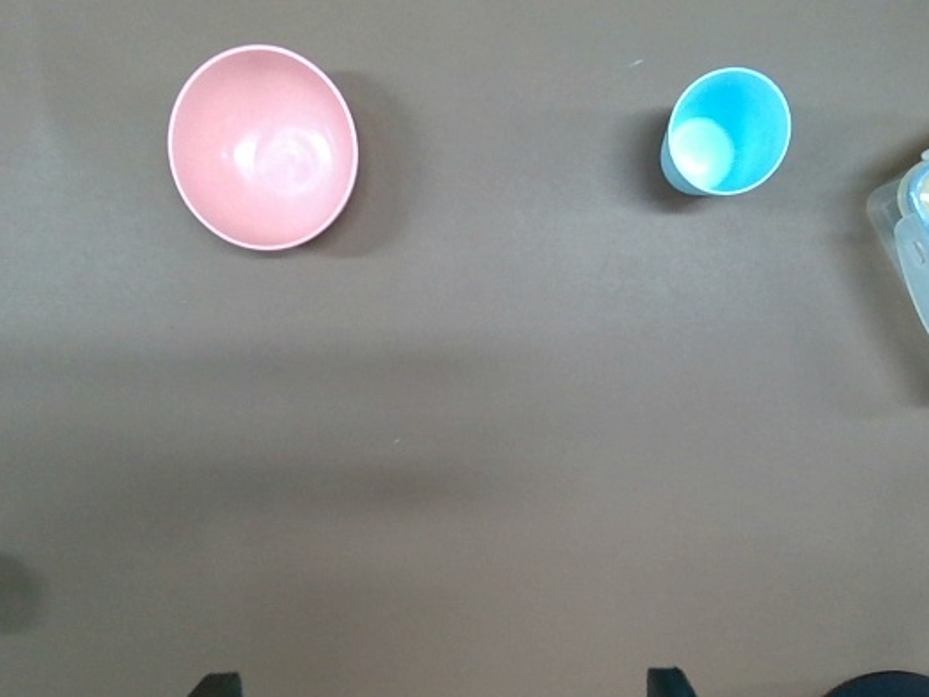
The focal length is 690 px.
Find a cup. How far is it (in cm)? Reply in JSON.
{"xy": [731, 123], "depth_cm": 48.3}
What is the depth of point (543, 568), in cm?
57.9
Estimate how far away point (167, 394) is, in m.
0.56
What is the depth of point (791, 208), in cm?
51.0
